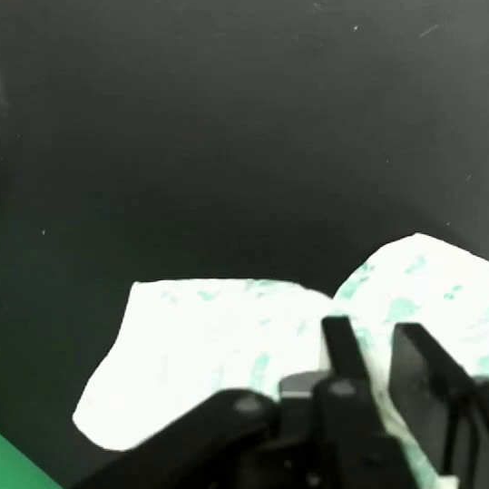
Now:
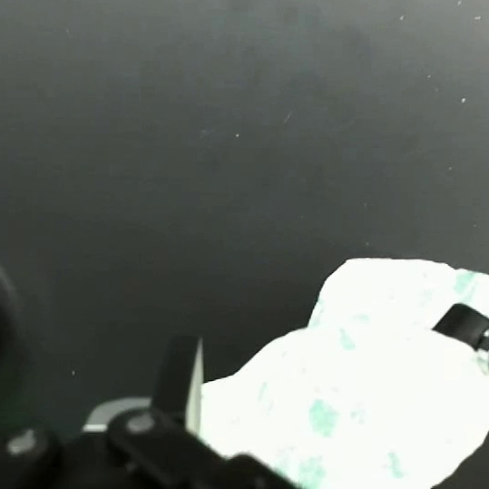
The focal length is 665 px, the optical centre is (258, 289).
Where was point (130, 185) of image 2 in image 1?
[197, 36]
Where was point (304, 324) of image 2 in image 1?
[333, 286]
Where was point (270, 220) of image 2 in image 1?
[349, 150]
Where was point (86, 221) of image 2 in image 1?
[126, 60]
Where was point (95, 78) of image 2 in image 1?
out of view
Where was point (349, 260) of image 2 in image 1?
[418, 234]
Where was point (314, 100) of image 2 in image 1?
[470, 23]
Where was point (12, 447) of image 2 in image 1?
on the gripper
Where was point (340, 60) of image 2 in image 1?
out of view
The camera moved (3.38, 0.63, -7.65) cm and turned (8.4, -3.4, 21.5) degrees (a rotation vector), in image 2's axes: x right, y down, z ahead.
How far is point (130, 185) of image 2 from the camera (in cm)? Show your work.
In image 1: (197, 36)
Lens distortion: small
Without the rotation = (197, 36) rotated by (-8.4, 3.4, -21.5) degrees = (171, 172)
Disparity in x = 171 - 130 = 41 px
Pixels from centre = 171 - 258 = -87 px
Depth = (focal length * move right - pixels from centre * move ahead) / disparity = (665 * 3.38 - (-87) * (-7.65)) / 41 = (2247.7 - 665.55) / 41 = 1582.15 / 41 = 38.6 cm
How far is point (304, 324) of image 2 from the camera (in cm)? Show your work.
In image 1: (333, 286)
Lens distortion: small
Without the rotation = (333, 286) rotated by (-8.4, 3.4, -21.5) degrees = (385, 347)
Disparity in x = 385 - 304 = 81 px
Pixels from centre = 385 - 258 = 127 px
Depth = (focal length * move right - pixels from centre * move ahead) / disparity = (665 * 3.38 - 127 * (-7.65)) / 81 = (2247.7 - (-971.55)) / 81 = 3219.25 / 81 = 39.7 cm
